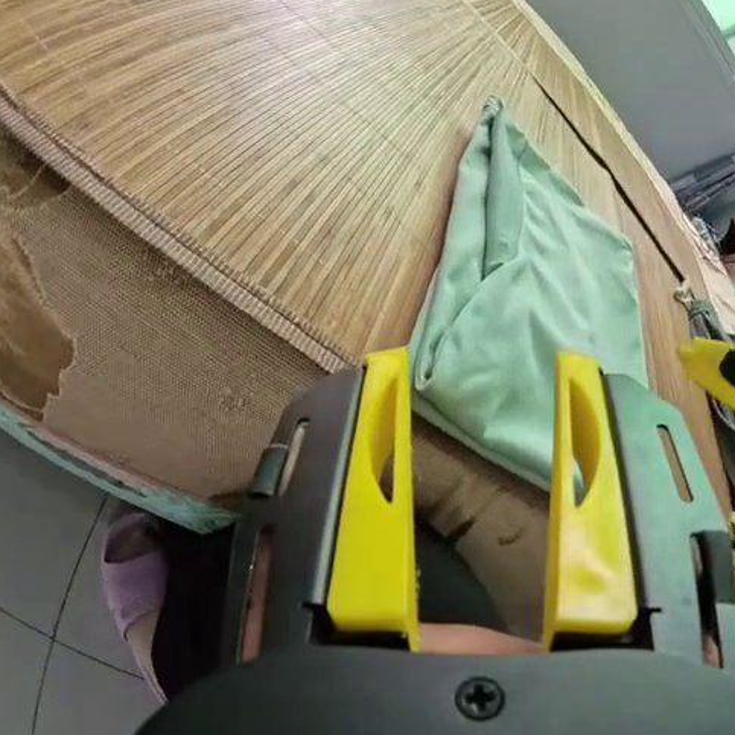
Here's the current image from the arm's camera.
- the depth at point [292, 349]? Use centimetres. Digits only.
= 20.9
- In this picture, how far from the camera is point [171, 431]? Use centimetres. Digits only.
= 24.4
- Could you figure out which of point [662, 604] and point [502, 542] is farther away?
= point [502, 542]
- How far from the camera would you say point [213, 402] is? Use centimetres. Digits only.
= 22.8
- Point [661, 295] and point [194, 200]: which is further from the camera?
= point [661, 295]
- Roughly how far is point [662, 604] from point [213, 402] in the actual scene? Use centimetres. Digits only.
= 21.9
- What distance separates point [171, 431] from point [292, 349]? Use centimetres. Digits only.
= 9.9
